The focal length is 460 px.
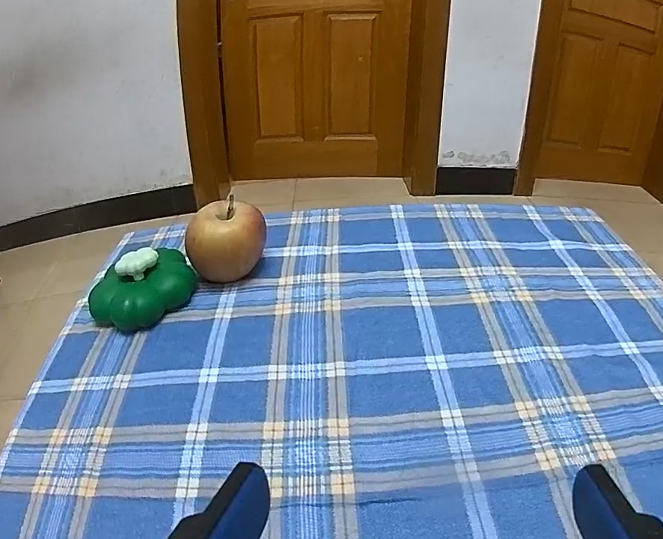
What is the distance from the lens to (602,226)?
45.6 centimetres

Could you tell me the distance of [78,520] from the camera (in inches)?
7.92

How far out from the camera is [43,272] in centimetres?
163.3

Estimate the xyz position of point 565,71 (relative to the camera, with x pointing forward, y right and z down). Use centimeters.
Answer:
(177.6, 99.7, -95.4)

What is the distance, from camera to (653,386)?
25.0 centimetres

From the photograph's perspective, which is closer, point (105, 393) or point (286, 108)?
point (105, 393)

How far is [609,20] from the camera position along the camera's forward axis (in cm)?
161.8

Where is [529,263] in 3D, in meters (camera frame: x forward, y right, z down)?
(0.388, 0.176, -0.008)

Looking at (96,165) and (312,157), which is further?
(312,157)

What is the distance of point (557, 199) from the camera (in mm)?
1858

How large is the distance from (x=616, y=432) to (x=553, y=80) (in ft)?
6.643

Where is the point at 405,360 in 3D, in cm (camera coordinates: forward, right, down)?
(29.2, 4.8, 5.9)

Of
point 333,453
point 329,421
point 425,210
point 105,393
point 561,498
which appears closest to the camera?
point 561,498

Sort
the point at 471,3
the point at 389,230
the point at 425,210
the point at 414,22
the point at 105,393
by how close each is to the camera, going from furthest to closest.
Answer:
the point at 414,22 > the point at 471,3 > the point at 425,210 > the point at 389,230 > the point at 105,393

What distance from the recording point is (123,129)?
5.469 feet

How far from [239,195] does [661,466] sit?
1.944 metres

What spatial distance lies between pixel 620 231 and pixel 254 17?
1.757 m

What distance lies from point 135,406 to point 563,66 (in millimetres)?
2135

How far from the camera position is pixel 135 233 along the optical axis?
0.500 meters

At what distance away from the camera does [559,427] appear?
9.16 inches

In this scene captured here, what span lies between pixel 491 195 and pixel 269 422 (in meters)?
1.824

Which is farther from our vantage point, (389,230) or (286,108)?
(286,108)

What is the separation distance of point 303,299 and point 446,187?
1.639 m
